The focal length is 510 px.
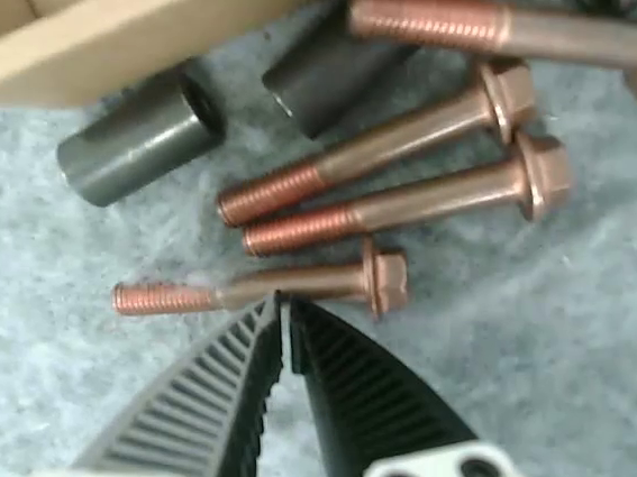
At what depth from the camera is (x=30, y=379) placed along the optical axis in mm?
153

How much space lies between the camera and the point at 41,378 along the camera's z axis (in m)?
0.153

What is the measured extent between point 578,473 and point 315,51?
127 millimetres

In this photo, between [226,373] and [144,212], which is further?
[144,212]

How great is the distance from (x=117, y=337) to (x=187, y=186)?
1.93 inches

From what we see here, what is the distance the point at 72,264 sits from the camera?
0.479 ft

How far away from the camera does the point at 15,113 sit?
0.140 m

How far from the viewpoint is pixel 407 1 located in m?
0.106

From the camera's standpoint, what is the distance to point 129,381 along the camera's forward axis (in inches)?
5.84

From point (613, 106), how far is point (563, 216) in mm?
27

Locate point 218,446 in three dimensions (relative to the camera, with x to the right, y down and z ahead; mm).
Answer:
(-17, 35, 84)

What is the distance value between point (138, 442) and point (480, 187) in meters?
0.087

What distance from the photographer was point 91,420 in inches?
5.98

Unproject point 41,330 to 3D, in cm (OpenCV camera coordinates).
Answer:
(-8.1, 2.7, 15.1)

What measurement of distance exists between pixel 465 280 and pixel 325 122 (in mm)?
53

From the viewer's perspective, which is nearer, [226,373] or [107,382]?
[226,373]

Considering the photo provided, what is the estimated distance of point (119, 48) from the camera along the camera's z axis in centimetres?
10.4

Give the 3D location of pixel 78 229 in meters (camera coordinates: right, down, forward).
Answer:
(-0.067, -0.002, 0.144)

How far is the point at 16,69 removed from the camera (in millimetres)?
94
